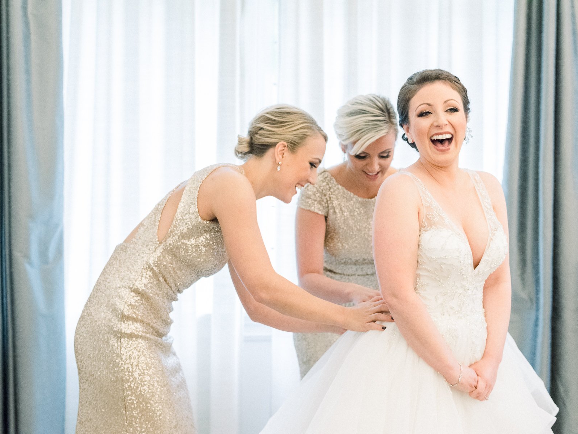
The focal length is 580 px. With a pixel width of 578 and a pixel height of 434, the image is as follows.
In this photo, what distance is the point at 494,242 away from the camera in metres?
1.59

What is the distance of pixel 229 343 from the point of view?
2.85 m

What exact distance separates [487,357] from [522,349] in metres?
1.46

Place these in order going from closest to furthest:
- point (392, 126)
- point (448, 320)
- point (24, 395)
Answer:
point (448, 320), point (392, 126), point (24, 395)

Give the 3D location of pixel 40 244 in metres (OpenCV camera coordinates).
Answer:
(-1.14, 0.13, 2.72)

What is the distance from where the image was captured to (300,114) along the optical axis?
1751mm

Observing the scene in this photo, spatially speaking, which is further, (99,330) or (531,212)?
(531,212)

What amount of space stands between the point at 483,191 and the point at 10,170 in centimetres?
209

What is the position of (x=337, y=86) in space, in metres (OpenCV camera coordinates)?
(0.24, -0.65, 2.92)

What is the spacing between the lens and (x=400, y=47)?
2911 mm

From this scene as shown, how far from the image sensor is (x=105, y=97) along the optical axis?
2.86 meters

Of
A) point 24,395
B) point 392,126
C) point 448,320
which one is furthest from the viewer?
point 24,395

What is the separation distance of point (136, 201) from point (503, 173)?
180cm

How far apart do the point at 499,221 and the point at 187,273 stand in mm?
919

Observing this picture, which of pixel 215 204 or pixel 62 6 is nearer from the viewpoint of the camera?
pixel 215 204

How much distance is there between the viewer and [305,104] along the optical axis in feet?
9.44

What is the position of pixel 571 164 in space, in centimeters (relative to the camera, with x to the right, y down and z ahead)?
(135, -25, 276)

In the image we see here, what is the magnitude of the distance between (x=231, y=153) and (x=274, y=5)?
30.5 inches

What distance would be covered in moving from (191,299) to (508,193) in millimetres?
1616

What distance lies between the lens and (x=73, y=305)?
2.89m

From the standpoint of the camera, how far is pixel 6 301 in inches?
107

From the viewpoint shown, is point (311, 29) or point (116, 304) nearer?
point (116, 304)

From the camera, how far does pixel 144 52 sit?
2885 mm
